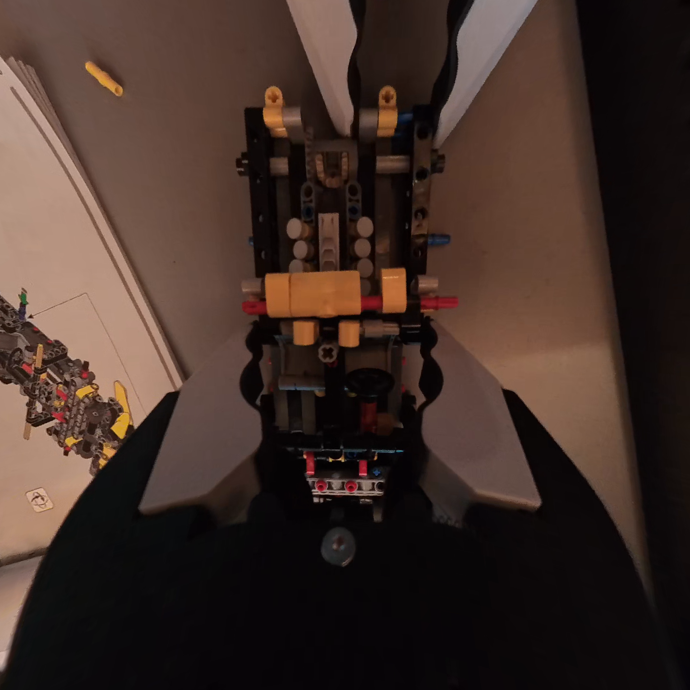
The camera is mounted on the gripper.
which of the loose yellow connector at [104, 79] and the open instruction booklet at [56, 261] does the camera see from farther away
the open instruction booklet
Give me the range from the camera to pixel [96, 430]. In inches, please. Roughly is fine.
7 in
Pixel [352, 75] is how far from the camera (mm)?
110 mm
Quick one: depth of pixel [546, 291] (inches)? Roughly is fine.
6 in
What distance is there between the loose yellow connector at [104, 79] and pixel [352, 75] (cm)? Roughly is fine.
13 cm
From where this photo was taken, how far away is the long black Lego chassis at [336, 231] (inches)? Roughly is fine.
4 in
